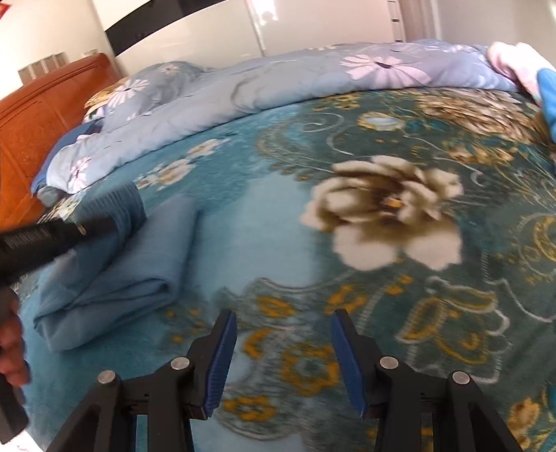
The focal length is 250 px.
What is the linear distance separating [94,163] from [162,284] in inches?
27.85

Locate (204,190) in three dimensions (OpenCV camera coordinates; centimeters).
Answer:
(-10.0, -5.0, 33.1)

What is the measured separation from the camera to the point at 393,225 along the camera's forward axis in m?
0.188

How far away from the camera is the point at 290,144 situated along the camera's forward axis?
0.352 metres

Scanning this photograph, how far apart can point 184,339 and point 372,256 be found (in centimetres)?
15.5

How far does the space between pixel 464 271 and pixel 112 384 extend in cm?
20.3

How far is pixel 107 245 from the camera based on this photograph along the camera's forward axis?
0.603 ft

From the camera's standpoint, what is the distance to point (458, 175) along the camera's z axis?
20.7 cm

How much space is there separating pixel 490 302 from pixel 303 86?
1.673 ft

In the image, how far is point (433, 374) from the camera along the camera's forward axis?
0.331 feet

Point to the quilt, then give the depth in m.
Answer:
[324,75], 0.468 m

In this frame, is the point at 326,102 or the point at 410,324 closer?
the point at 410,324

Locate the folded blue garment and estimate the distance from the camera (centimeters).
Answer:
(127, 272), 18.3 centimeters

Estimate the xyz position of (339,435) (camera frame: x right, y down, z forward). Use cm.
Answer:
(3.3, 11.1, 9.6)

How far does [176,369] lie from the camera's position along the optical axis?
0.067m

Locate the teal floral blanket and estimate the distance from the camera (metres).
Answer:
(365, 297), 0.152 metres

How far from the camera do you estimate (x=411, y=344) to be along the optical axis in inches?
4.68

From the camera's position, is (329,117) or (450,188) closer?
(450,188)

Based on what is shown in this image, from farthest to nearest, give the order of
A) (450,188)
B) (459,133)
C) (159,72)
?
(159,72), (459,133), (450,188)

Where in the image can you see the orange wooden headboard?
[32, 133]

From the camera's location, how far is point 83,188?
64.1cm
